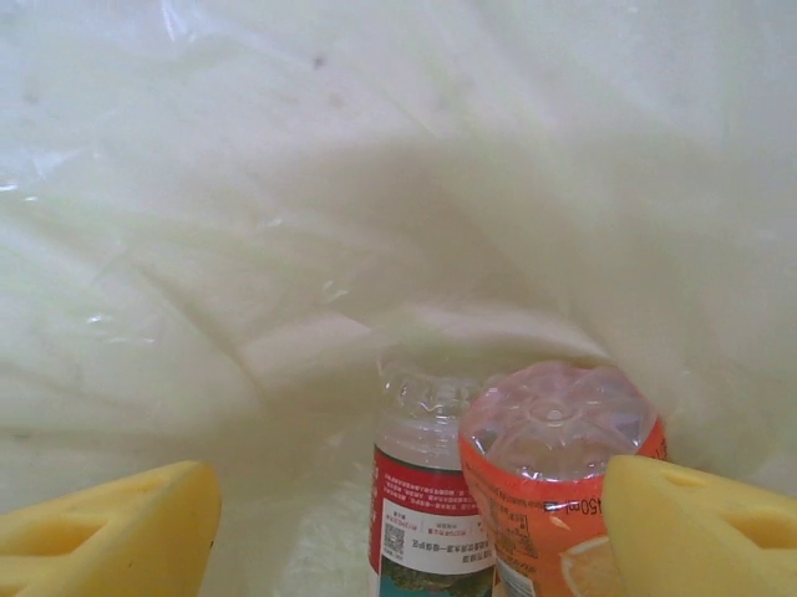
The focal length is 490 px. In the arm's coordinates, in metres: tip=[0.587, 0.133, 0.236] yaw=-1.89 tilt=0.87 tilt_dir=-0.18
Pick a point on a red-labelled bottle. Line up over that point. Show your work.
Red-labelled bottle: pixel (424, 498)
Where the gripper would land: (452, 496)
Error right in the picture ≈ -0.011 m
Error up in the picture ≈ -0.001 m
Picture right, in the arm's axes = (cos(yaw), sin(yaw)) = (cos(-1.89), sin(-1.89)) = (-0.314, -0.949)
Picture up, in the arm's axes = (-sin(yaw), cos(yaw)) = (0.949, -0.314)
Move = error right × picture right + error up × picture up = -0.011 × (-0.314, -0.949) + (-0.001) × (0.949, -0.314) = (0.003, 0.011) m
New position = tip + move = (0.587, 0.133) + (0.003, 0.011) = (0.590, 0.144) m
Distance to move = √(0.003² + 0.011²) = 0.011 m
Lined up before the move (within 0.02 m)? 0.011 < 0.02, so yes
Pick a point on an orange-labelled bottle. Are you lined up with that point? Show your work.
Orange-labelled bottle: pixel (561, 460)
Where the gripper would land: (452, 496)
Error right in the picture ≈ 0.035 m
Error up in the picture ≈ 0.007 m
Picture right, in the arm's axes = (cos(yaw), sin(yaw)) = (cos(-1.89), sin(-1.89)) = (-0.314, -0.949)
Picture up, in the arm's axes = (-sin(yaw), cos(yaw)) = (0.949, -0.314)
Move = error right × picture right + error up × picture up = 0.035 × (-0.314, -0.949) + 0.007 × (0.949, -0.314) = (-0.004, -0.035) m
New position = tip + move = (0.587, 0.133) + (-0.004, -0.035) = (0.583, 0.098) m
Distance to move = √((-0.004)² + (-0.035)²) = 0.035 m
Lined up (within 0.02 m)? 0.035 ≥ 0.02, so no
